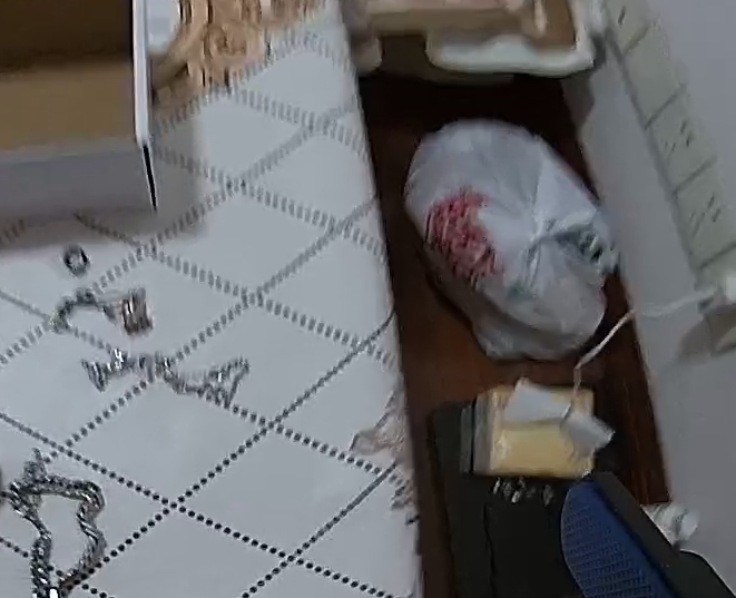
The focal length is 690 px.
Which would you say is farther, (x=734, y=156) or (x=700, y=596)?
(x=734, y=156)

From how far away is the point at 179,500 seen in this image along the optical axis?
1.023 feet

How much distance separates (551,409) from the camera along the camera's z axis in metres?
0.712

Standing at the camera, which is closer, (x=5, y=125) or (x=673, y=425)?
(x=5, y=125)

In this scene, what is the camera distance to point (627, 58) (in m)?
0.746

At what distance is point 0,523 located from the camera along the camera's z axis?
287mm

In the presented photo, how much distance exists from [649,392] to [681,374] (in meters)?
0.070

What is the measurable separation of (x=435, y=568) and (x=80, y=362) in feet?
1.854

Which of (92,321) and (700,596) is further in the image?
(92,321)

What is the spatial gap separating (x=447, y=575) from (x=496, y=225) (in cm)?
40.2

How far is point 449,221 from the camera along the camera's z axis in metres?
0.716

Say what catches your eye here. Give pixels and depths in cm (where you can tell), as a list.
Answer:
- power strip (681,160): 68.2 cm
- white diamond-pattern table (258,483): 32.2 cm
- thick silver chain (58,533)
- plastic bag (514,238): 69.7 cm
- empty open cardboard box (2,116): 35.4 cm

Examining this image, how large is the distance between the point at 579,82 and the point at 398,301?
1.254ft

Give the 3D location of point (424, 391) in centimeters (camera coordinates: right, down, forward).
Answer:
(6.9, 11.0, 81.8)

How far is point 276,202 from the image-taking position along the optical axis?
0.372 metres

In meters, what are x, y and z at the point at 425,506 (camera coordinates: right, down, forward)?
(0.072, 0.241, 0.779)

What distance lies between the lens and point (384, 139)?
35.23 inches

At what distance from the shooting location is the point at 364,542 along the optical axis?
32.3 centimetres
